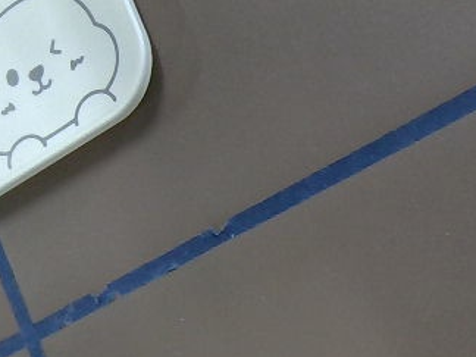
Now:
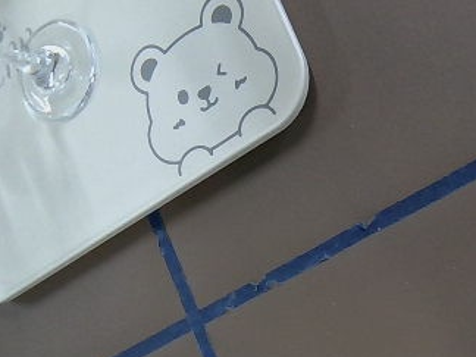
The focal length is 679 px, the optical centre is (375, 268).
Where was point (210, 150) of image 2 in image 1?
[43, 140]
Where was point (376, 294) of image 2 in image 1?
[230, 309]
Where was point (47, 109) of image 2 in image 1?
out of view
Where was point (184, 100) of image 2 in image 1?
[13, 81]
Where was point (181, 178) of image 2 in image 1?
[10, 172]
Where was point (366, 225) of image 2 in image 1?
[218, 231]
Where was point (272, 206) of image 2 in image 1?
[114, 206]
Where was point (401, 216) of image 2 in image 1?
[257, 222]
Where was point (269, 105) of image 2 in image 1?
[109, 90]
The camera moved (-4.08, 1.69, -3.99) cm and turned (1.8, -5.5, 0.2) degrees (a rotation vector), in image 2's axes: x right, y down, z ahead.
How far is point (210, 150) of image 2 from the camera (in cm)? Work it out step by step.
Match in image 1: (43, 140)
Lens distortion: small
With the camera's turn undone = (43, 140) rotated by (-1.8, 5.5, -0.2) degrees = (121, 168)
Disparity in x = 121 − 210 = -89 px
Pixels from centre = 121 − 375 = -254 px
Depth = (focal length × move right − pixels from centre × move ahead) ÷ disparity = (679 × (-4.08) − (-254) × (-3.99)) ÷ (-89) = (-2770.32 − 1013.46) ÷ (-89) = -3783.78 ÷ (-89) = 42.5 cm
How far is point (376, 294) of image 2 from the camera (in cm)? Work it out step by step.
Match in image 1: (230, 309)
Lens distortion: small
With the camera's turn undone = (230, 309) rotated by (-1.8, 5.5, -0.2) degrees = (297, 330)
Disparity in x = 297 − 376 = -79 px
Pixels from centre = 297 − 375 = -78 px
Depth = (focal length × move right − pixels from centre × move ahead) ÷ disparity = (679 × (-4.08) − (-78) × (-3.99)) ÷ (-79) = (-2770.32 − 311.22) ÷ (-79) = -3081.54 ÷ (-79) = 39.0 cm
